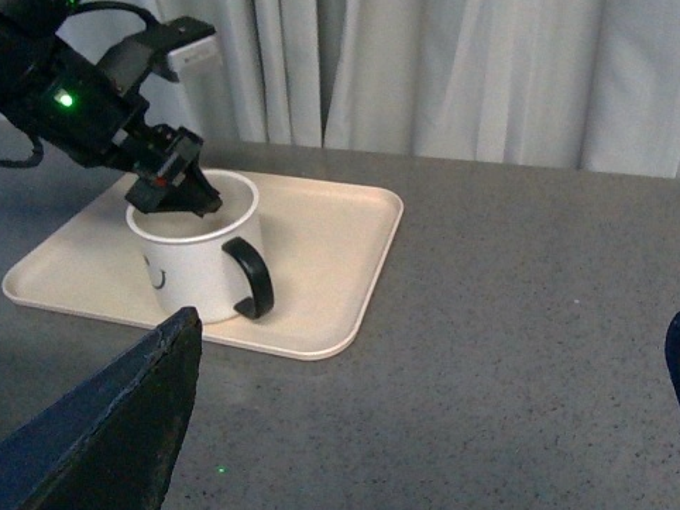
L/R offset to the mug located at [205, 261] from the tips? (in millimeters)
138 mm left or so.

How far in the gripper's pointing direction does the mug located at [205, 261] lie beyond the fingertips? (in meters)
Something like 0.245 m.

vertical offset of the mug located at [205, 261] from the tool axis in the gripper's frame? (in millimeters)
It's 165 mm down.

